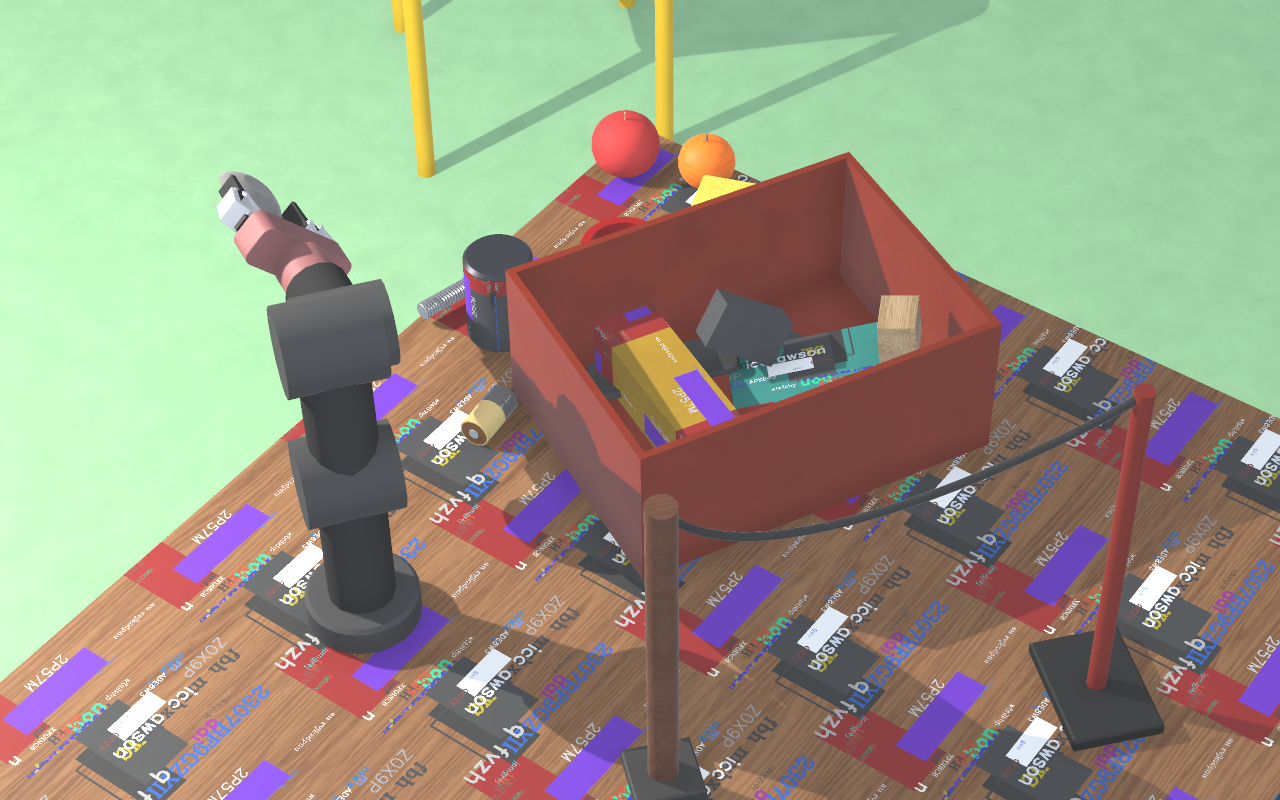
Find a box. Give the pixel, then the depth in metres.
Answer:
(658, 377), 2.724 metres

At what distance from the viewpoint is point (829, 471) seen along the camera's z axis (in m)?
2.704

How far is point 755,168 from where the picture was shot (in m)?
4.280

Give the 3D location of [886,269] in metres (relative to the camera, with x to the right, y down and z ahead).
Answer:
(0.260, -0.137, 2.866)

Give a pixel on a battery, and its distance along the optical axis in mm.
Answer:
(489, 415), 2796 mm

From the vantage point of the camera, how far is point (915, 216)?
419.4 centimetres

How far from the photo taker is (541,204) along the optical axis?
4.225 meters

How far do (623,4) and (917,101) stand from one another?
0.541 metres

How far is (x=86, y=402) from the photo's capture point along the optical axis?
12.883 feet

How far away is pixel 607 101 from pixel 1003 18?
69.3 cm

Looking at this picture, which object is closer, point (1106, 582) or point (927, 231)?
point (1106, 582)

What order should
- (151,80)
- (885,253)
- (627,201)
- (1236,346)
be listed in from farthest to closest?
(151,80)
(1236,346)
(627,201)
(885,253)

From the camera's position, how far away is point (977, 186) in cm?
424.3

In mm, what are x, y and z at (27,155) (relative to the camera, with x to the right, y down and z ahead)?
(-973, -388, 4323)

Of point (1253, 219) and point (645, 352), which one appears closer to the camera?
point (645, 352)

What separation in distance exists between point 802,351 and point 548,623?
0.399 metres

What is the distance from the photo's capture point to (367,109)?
439.6cm

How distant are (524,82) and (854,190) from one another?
164.9cm

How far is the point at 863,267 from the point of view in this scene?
2.918 m
